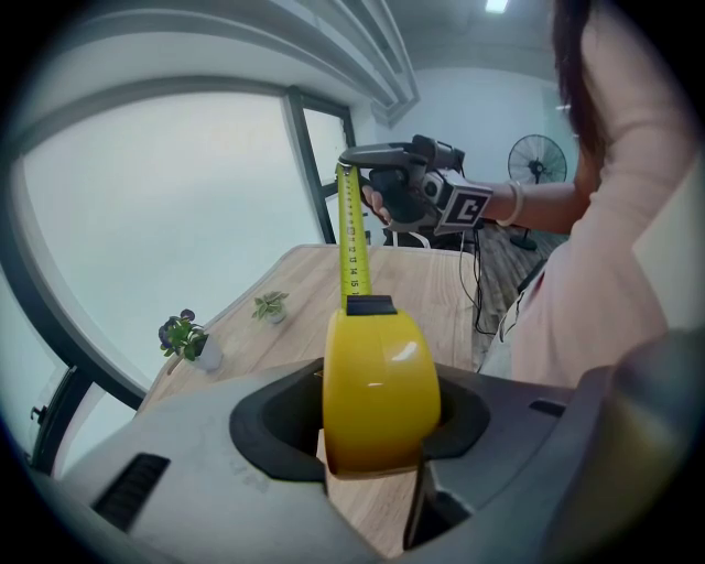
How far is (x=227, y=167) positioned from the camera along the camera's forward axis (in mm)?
649

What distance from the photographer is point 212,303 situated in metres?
0.708

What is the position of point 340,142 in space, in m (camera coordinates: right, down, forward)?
(-0.150, -1.445, 1.432)

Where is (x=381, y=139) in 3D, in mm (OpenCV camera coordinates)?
(324, -1746, 1662)

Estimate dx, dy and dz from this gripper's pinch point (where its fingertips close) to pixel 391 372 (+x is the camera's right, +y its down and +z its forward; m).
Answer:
(0.007, -0.015, -0.047)

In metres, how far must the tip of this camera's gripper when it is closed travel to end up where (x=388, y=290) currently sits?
0.326

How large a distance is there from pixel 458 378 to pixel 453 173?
8.11 inches

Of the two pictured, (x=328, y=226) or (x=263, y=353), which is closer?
(x=263, y=353)

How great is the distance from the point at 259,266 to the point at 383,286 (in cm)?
86.3

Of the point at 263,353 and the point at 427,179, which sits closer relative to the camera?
the point at 427,179

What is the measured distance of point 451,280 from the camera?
0.408 metres

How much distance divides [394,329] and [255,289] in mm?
609

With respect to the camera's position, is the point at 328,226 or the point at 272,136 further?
the point at 328,226

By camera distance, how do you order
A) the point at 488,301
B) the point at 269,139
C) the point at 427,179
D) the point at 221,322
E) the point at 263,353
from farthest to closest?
1. the point at 488,301
2. the point at 269,139
3. the point at 221,322
4. the point at 263,353
5. the point at 427,179

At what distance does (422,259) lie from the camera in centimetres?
50.8

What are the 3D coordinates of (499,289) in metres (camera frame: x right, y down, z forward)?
(1.293, 0.075, 1.211)

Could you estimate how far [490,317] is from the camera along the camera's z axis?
1027mm

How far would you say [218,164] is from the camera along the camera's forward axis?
23.70 inches

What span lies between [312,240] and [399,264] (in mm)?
1039

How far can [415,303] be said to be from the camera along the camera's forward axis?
1.220ft

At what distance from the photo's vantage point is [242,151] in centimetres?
69.3

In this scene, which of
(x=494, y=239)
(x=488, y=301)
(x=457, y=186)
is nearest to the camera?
(x=457, y=186)

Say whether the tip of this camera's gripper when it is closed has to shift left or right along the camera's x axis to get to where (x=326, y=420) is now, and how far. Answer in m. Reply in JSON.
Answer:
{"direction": "left", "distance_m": 0.020}

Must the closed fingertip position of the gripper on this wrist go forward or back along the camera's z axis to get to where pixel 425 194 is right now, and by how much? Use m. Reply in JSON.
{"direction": "forward", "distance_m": 0.069}

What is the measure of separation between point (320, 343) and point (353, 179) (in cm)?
30.5

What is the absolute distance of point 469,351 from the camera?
0.253m

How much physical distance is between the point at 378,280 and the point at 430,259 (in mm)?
191
